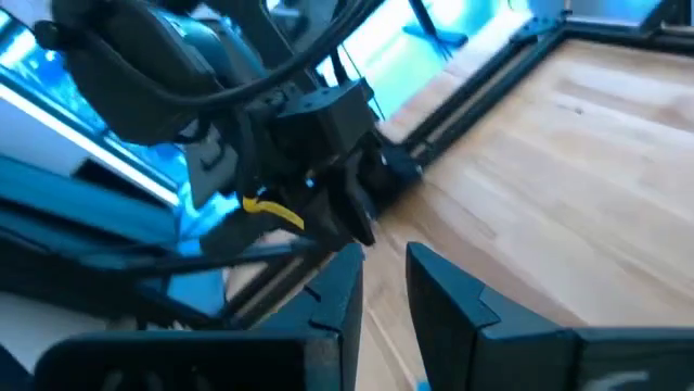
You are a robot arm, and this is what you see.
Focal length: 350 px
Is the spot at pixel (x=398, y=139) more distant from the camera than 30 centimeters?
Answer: yes
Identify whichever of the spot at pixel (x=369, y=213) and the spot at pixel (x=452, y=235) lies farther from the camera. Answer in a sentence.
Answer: Given the spot at pixel (x=369, y=213) and the spot at pixel (x=452, y=235), the farther one from the lens is the spot at pixel (x=369, y=213).
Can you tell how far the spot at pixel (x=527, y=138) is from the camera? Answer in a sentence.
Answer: The distance between the lens and the spot at pixel (x=527, y=138) is 48.1 centimeters.
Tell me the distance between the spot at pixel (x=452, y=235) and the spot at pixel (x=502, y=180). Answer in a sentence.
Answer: The segment joining the spot at pixel (x=452, y=235) and the spot at pixel (x=502, y=180) has a length of 9.9 centimeters.
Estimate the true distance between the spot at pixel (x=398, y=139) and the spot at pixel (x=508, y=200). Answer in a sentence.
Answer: In the real scene, the spot at pixel (x=398, y=139) and the spot at pixel (x=508, y=200) are separated by 23.7 centimeters, point to point.
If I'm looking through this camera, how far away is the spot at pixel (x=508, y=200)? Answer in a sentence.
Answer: The camera sees the spot at pixel (x=508, y=200) at a depth of 44.5 centimeters.
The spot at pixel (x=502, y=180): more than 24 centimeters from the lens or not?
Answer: yes
